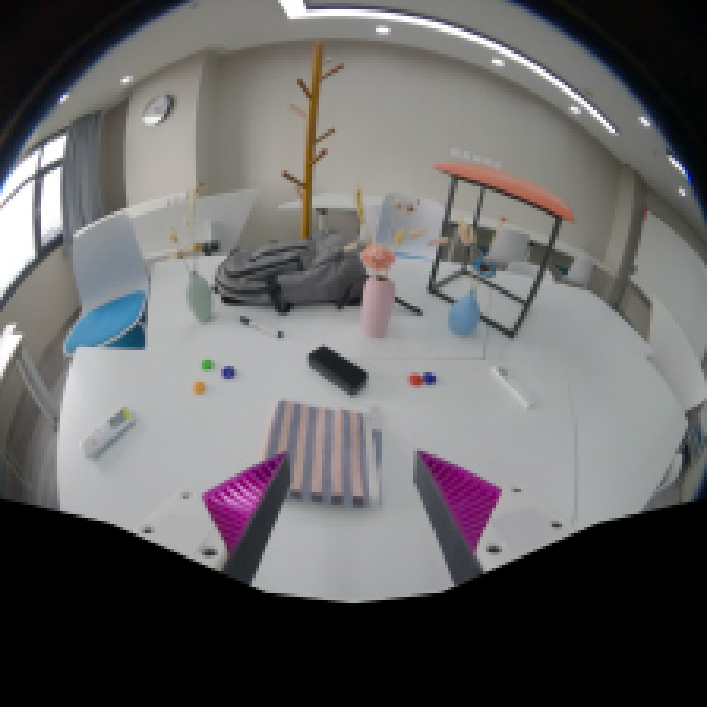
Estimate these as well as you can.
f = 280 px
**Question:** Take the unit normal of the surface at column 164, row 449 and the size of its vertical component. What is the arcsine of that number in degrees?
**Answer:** 90 degrees

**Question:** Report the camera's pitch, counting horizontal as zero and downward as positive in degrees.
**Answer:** 41 degrees

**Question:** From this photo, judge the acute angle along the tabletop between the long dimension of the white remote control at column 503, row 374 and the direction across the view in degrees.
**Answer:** 63 degrees

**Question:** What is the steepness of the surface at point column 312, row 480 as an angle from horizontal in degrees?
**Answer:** 8 degrees

